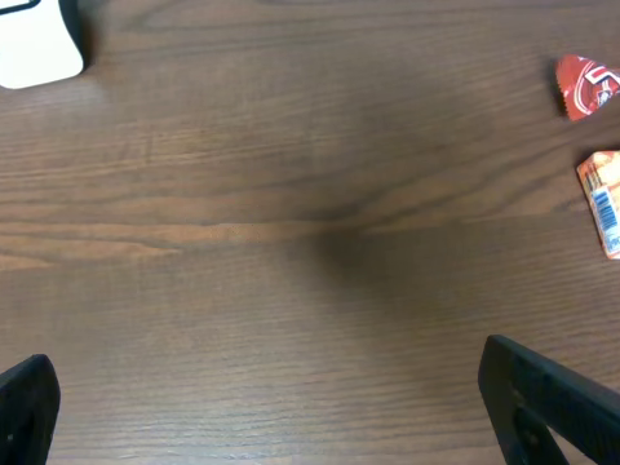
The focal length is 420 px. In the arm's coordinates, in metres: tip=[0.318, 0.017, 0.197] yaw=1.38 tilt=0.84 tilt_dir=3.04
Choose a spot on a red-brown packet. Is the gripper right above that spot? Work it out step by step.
Red-brown packet: at (589, 82)
Going straight down, the gripper lands at: (288, 401)
Gap right in the image ≈ 0.226 m
Gap up in the image ≈ 0.217 m
Image right, in the arm's axes = (cos(yaw), sin(yaw)) = (cos(1.38), sin(1.38)) = (0.190, 0.982)
Image up, in the arm's axes = (-sin(yaw), cos(yaw)) = (-0.982, 0.190)
Move = gap right × image right + gap up × image up = 0.226 × (0.190, 0.982) + 0.217 × (-0.982, 0.190) = (-0.170, 0.263) m
Goal = tip + move = (0.318, 0.017) + (-0.170, 0.263) = (0.148, 0.280) m
Length of the move = √((-0.170)² + 0.263²) = 0.313 m
Lined up (within 0.02 m)? 0.313 ≥ 0.02, so no
